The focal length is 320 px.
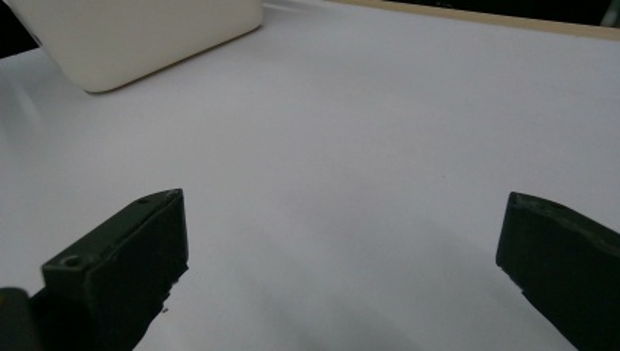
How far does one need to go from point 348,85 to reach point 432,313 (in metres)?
0.201

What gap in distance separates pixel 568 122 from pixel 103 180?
0.322 meters

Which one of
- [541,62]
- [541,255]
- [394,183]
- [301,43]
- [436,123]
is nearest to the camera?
[541,255]

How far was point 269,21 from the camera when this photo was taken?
0.441 meters

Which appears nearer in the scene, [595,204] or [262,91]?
[595,204]

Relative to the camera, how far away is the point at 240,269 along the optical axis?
16.2 cm

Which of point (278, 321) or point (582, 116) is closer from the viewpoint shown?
point (278, 321)

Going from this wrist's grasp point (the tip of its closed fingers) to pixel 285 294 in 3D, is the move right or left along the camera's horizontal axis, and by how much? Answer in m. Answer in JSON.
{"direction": "left", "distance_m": 0.020}

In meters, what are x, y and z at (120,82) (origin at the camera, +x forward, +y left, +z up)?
(0.338, 0.201, 0.101)

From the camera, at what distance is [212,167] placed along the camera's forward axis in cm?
22.4

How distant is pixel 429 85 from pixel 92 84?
0.329 m

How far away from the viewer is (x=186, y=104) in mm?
296

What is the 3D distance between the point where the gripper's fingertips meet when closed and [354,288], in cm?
5.6

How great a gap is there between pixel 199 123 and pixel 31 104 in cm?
23.3

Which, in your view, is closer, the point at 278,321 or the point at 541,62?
the point at 278,321

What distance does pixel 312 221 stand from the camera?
0.579ft

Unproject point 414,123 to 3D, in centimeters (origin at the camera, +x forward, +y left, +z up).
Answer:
(22.5, -7.5, 3.8)

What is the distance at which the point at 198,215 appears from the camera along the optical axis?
0.193m

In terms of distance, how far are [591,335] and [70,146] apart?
341 millimetres

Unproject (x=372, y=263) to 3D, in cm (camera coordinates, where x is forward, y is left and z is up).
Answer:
(15.3, -3.1, -4.2)

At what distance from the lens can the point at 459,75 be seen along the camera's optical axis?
0.264 metres

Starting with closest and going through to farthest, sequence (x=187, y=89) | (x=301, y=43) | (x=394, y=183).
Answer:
1. (x=394, y=183)
2. (x=187, y=89)
3. (x=301, y=43)

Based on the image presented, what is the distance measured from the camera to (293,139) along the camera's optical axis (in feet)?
0.764

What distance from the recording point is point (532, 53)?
27.3cm

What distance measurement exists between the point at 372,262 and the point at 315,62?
234mm

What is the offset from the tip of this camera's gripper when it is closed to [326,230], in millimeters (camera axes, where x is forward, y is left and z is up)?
(59, -1, -21)

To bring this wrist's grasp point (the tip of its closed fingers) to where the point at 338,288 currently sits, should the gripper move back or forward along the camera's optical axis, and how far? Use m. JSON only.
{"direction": "forward", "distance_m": 0.034}
